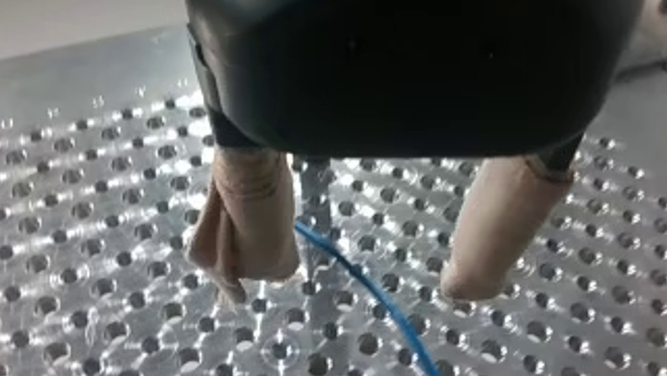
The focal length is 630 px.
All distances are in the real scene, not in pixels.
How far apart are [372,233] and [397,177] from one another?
0.035m

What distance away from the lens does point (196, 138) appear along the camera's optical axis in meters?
0.289

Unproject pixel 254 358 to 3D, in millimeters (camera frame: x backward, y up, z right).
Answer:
(-218, -59, -28)

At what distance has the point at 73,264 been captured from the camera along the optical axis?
0.790 feet

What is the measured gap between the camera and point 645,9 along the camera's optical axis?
0.368 meters

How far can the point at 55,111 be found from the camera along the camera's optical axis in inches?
11.66

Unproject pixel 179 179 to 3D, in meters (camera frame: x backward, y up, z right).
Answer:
(-0.273, 0.003, -0.066)

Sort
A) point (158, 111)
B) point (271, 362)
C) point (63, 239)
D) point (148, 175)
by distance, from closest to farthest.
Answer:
point (271, 362)
point (63, 239)
point (148, 175)
point (158, 111)

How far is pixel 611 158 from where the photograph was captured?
0.959 ft

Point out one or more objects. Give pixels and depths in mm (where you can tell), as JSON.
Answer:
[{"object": "blue cable", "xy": [395, 318]}, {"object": "thin post", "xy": [312, 185], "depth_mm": 273}]

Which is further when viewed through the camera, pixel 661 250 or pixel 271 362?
pixel 661 250

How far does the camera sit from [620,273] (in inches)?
9.82

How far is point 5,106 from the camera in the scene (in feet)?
0.973

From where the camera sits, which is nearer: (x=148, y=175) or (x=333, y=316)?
(x=333, y=316)

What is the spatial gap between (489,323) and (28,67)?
0.248 meters

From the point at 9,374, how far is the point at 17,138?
116 mm

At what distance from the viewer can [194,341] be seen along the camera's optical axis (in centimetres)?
22.2

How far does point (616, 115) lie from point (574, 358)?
14.2 centimetres
